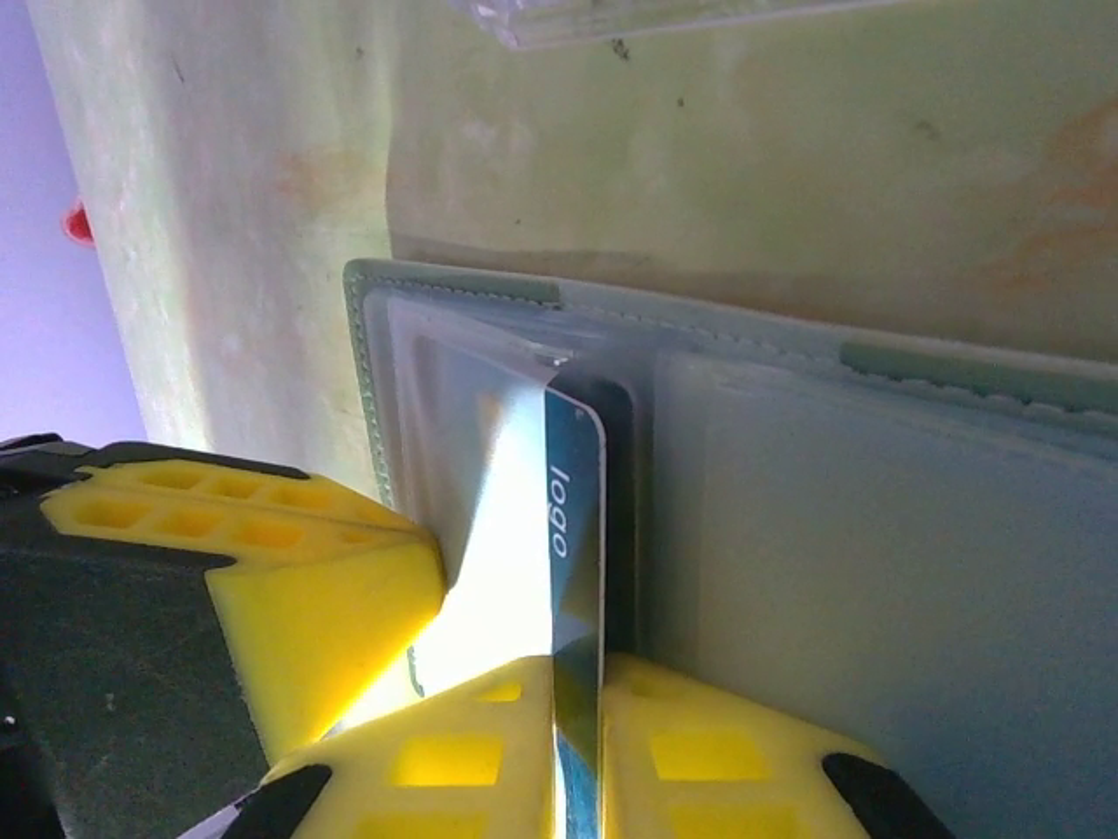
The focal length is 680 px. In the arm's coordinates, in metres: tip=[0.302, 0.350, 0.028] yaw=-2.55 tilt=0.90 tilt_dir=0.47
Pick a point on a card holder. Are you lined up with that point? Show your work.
Card holder: pixel (876, 516)
Where the gripper would land if lowered straight down: (638, 651)
Gap right in the image ≈ 0.031 m
Gap up in the image ≈ 0.034 m
Image right, in the arm's axes = (cos(yaw), sin(yaw)) = (cos(-2.55), sin(-2.55)) = (-0.830, -0.558)
Image up, in the arm's axes = (-sin(yaw), cos(yaw)) = (0.558, -0.830)
Move = gap right * image right + gap up * image up = 0.031 * (-0.830, -0.558) + 0.034 * (0.558, -0.830) = (-0.007, -0.046) m
New position = tip + move = (0.302, 0.350) + (-0.007, -0.046) = (0.295, 0.304) m
Length of the move = sqrt((-0.007)^2 + (-0.046)^2) = 0.047 m
Lined up (within 0.02 m)? 0.047 >= 0.02, so no
